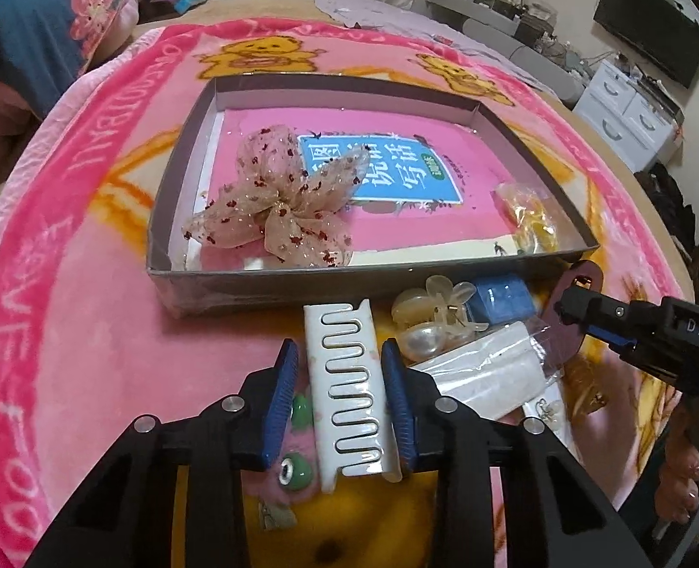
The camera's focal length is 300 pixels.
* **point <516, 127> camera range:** 367 mm
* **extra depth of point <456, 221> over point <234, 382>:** 83 mm
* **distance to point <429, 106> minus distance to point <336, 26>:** -186 mm
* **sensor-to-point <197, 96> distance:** 250 mm
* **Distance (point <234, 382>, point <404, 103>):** 307 mm
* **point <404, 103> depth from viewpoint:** 278 mm
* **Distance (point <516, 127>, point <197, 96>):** 446 mm
